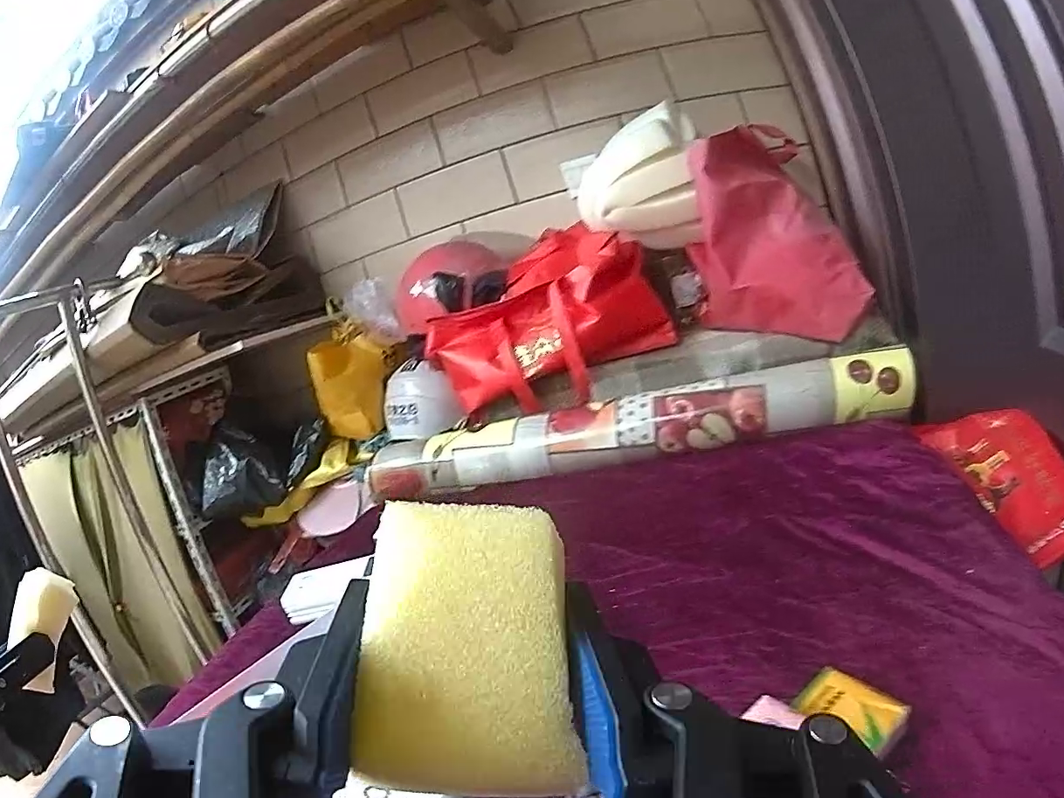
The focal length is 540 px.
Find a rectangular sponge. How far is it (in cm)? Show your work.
Location: (461, 669)
Endpoints: (360, 646), (566, 654)
Size in pixels = √((566 - 360)² + (654 - 646)²) = 206 px
Real size ≈ 3.8 cm
Depth = focal length · real size / size in pixels = 540 · 3.8 / 206 = 10.0 cm
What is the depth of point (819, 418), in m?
0.626
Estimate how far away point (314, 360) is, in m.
1.070
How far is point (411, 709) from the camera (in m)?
0.087
